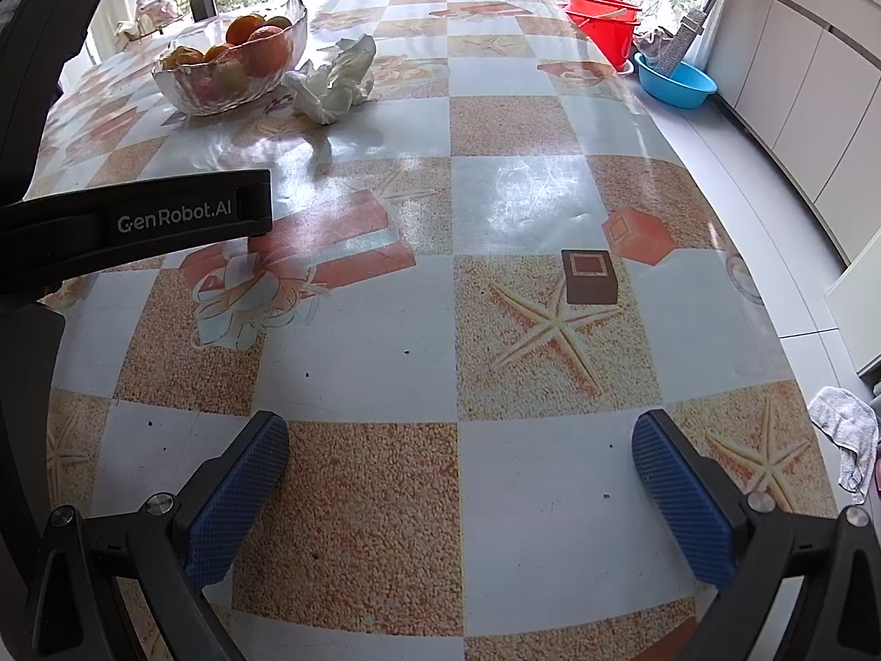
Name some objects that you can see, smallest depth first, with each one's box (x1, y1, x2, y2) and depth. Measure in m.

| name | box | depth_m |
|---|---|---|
| small brown box | [562, 250, 618, 305] | 0.143 |
| crumpled white tissue | [281, 35, 376, 124] | 0.196 |
| orange fruit | [244, 25, 289, 77] | 0.202 |
| orange fruit | [162, 46, 204, 71] | 0.208 |
| orange fruit | [226, 13, 265, 45] | 0.234 |
| blue round object | [634, 52, 717, 109] | 1.217 |

